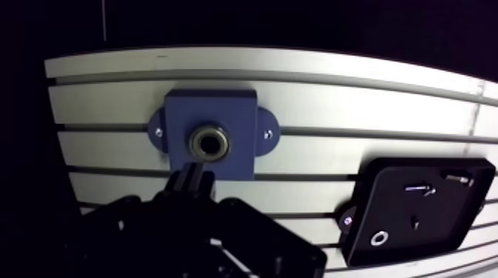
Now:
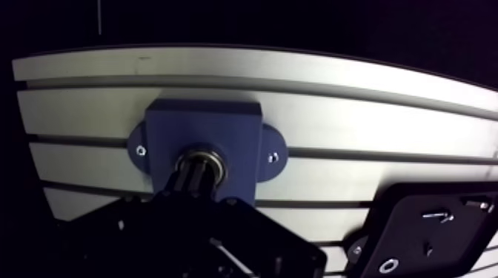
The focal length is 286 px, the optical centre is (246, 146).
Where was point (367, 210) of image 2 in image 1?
[354, 183]
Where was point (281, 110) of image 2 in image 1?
[274, 96]
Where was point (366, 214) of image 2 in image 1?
[353, 187]
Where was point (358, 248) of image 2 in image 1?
[348, 218]
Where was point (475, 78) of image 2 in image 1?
[444, 64]
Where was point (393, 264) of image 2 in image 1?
[383, 236]
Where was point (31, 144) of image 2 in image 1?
[59, 133]
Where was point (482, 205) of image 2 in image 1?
[462, 179]
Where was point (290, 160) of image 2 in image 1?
[282, 137]
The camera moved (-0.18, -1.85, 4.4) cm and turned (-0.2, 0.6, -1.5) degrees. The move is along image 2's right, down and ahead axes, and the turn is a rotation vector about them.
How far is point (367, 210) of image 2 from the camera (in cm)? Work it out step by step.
Same point in image 1: (354, 183)
Lens distortion: too large to triangulate
Depth ≈ 24.1 cm
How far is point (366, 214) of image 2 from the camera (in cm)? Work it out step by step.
Same point in image 1: (353, 187)
Lens distortion: too large to triangulate
Depth ≈ 24.3 cm
